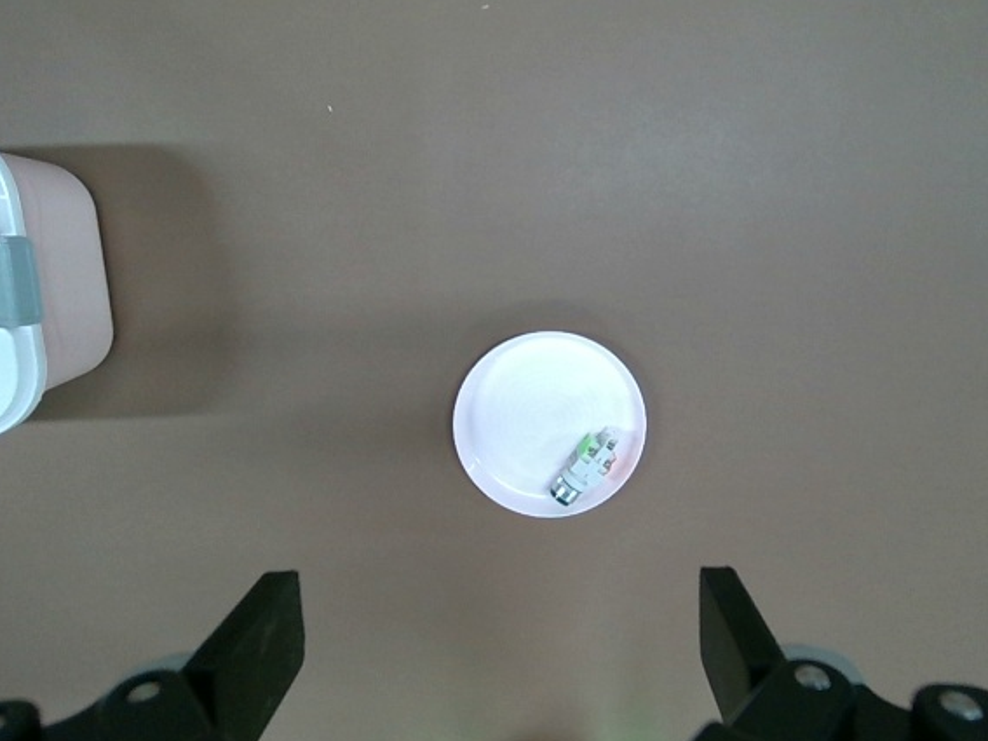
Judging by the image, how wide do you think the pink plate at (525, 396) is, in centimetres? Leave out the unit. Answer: 18.1
